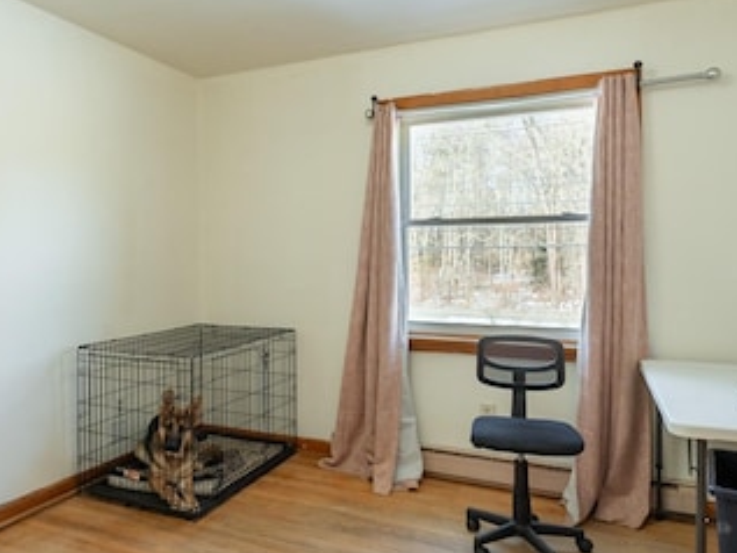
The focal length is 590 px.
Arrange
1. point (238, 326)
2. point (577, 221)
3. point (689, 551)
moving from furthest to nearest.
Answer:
1. point (238, 326)
2. point (577, 221)
3. point (689, 551)

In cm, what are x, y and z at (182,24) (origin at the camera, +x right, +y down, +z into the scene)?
(-101, -135, 303)

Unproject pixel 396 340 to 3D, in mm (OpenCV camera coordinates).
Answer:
(133, 365, 3401)

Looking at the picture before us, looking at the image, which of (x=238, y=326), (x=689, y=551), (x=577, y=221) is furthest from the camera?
(x=238, y=326)

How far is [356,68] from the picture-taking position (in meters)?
3.61

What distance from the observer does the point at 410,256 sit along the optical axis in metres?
3.61

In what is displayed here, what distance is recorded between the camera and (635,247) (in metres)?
3.01

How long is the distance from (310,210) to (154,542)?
2.11 metres

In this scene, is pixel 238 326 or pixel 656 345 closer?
pixel 656 345

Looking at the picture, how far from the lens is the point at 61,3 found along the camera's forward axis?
2.72m

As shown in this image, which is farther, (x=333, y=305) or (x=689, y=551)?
(x=333, y=305)

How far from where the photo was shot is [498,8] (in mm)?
3035

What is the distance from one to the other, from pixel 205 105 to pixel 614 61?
2550mm

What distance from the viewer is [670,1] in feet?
9.96

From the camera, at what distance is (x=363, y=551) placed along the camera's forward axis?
2542mm

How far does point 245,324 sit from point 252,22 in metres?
1.92

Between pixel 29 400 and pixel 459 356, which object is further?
pixel 459 356

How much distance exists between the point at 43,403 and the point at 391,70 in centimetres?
269

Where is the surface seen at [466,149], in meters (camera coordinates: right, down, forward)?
(0.54, -0.74, 3.49)

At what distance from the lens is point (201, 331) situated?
3.83m

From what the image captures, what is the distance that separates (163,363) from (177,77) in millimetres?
1897

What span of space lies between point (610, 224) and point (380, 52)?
1643 millimetres

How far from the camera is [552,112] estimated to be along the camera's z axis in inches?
130
